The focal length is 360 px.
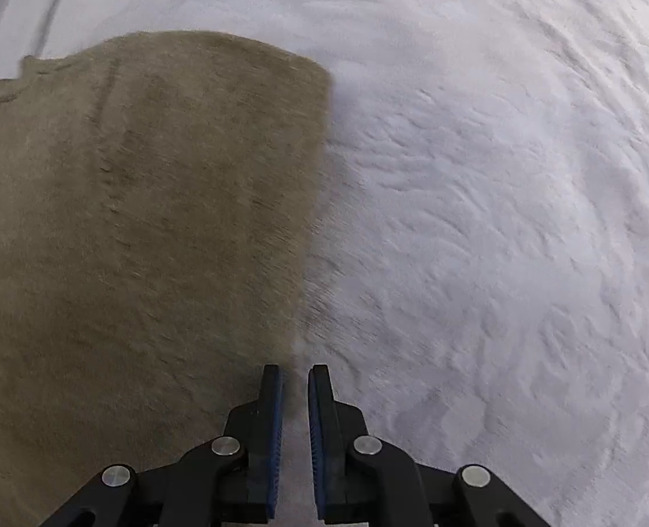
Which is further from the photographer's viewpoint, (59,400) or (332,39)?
(332,39)

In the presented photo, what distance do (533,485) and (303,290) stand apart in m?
0.16

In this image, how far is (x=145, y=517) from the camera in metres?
0.06

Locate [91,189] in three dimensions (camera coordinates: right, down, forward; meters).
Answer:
(-0.098, -0.033, 0.127)

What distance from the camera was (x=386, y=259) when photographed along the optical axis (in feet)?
0.49

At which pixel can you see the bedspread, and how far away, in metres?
(504, 182), 0.151 metres

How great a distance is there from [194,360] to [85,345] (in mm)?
48

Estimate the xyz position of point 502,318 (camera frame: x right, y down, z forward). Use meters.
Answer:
(0.081, 0.023, 0.146)

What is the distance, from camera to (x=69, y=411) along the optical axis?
11.2cm

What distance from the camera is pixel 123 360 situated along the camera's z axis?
0.12 m

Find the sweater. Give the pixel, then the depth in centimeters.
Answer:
(118, 252), 12.5 centimeters

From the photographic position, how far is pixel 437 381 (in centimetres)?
14.4

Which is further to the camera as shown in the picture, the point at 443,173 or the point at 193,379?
the point at 443,173

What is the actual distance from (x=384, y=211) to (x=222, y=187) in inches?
2.67

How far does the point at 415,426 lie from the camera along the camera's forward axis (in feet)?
0.47

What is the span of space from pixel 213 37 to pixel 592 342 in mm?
242

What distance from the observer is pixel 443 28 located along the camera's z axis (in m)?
0.16

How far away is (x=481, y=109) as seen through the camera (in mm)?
155
